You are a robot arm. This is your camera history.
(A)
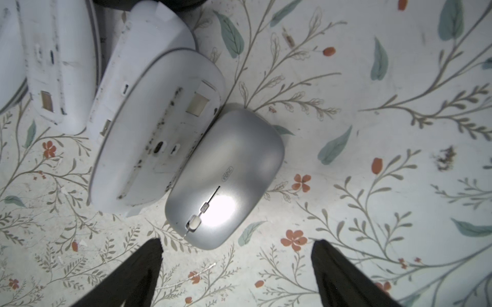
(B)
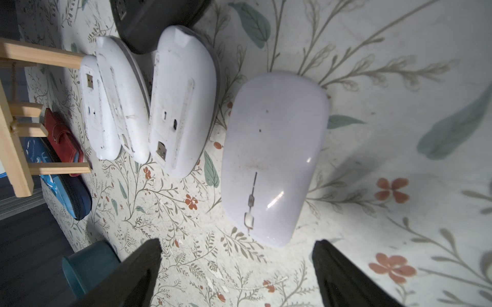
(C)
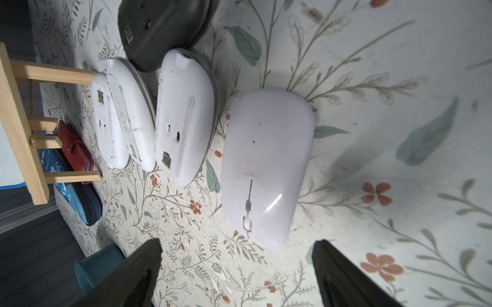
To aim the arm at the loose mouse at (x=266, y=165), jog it 0.02 m right and 0.03 m up.
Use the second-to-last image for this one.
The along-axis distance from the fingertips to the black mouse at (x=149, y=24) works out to 0.08 m.
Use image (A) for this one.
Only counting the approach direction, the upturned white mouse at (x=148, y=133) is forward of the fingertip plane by 0.03 m.
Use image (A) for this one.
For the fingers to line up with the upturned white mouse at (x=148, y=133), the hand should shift 0.05 m left.
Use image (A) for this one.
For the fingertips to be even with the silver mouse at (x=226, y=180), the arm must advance 0.04 m.
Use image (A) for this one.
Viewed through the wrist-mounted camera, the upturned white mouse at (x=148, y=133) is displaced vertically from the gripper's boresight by 0.05 m up.
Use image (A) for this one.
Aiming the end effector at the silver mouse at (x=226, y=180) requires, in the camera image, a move up.
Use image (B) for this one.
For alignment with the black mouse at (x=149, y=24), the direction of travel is left.
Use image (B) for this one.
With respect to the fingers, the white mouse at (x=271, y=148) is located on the right.
